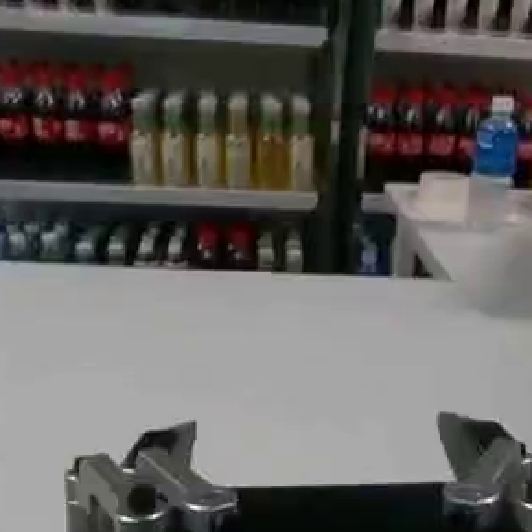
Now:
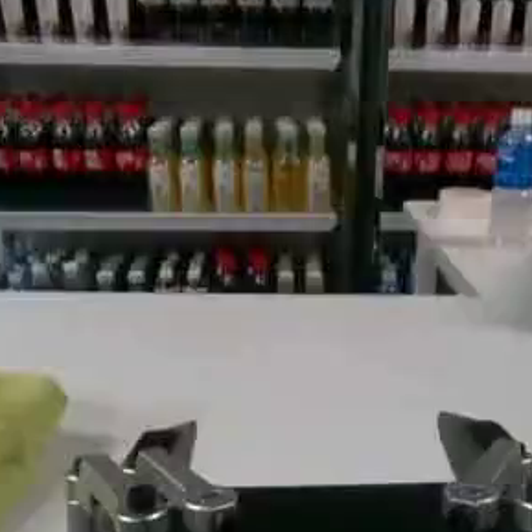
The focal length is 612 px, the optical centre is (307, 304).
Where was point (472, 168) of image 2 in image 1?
[453, 152]
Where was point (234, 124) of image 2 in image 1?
[218, 99]
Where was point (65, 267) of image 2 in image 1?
[44, 238]
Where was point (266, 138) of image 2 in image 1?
[250, 115]
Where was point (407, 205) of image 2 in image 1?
[388, 187]
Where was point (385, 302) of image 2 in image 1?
[364, 284]
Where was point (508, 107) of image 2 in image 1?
[490, 94]
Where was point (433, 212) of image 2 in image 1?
[413, 195]
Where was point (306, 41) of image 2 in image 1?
[293, 17]
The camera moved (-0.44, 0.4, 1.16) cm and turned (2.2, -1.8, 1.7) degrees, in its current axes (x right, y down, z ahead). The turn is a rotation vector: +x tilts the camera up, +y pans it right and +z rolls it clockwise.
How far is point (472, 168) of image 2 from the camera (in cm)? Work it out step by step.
Match in image 1: (453, 152)
Lens distortion: small
Without the rotation = (453, 152) rotated by (-2.2, 1.8, -1.7) degrees = (468, 171)
Parallax in x = 468 − 472 = -4 px, too small to triangulate
Depth by eye ≈ 141.4 cm
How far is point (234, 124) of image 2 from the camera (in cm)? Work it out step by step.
Match in image 1: (218, 99)
Lens distortion: small
Without the rotation = (218, 99) rotated by (-2.2, 1.8, -1.7) degrees = (233, 128)
Parallax in y = 128 − 124 = 4 px, too small to triangulate
Depth by eye ≈ 143.1 cm
